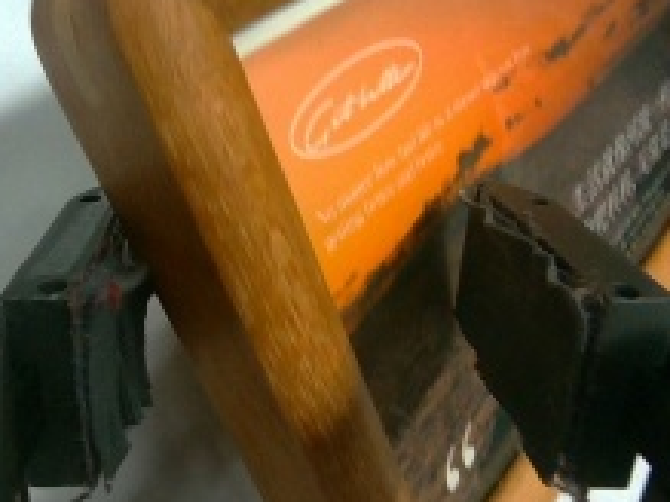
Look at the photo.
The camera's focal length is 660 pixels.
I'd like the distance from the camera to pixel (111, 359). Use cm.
About 7.6 cm from the camera.

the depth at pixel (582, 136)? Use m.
The camera is 0.136 m from pixel (582, 136).

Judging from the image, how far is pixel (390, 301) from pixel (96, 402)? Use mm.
That's roughly 42 mm.

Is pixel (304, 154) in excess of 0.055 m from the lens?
Yes

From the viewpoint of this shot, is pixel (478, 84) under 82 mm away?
No

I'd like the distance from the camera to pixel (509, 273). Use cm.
I'd say 9.1 cm.

